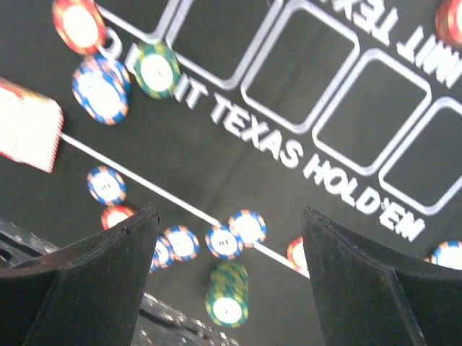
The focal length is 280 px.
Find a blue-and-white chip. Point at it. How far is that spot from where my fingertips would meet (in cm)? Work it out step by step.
Where the fingertips would meet: pixel (228, 213), depth: about 14.9 cm
Blue-and-white chip: pixel (225, 245), depth: about 30.8 cm
Forward = object depth - fingertip depth = 30.8 - 14.9 = 15.9 cm
Right of the fingertips: about -0.5 cm
Down from the fingertips: about 5.6 cm
Straight-line distance = sqrt(forward^2 + right^2 + down^2) = sqrt(15.9^2 + (-0.5)^2 + 5.6^2) = 16.9 cm
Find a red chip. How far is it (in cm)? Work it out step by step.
Pixel: (77, 19)
Opposite edges: (55, 27), (105, 27)
Apparent size = 105 - 55 = 50 px
Actual size: about 4.5 cm
Distance = focal length * actual size / apparent size = 280 * 4.5 / 50 = 25.2 cm
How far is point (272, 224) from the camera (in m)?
0.301
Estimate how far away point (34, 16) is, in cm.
25.6
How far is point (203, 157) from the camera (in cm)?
28.5
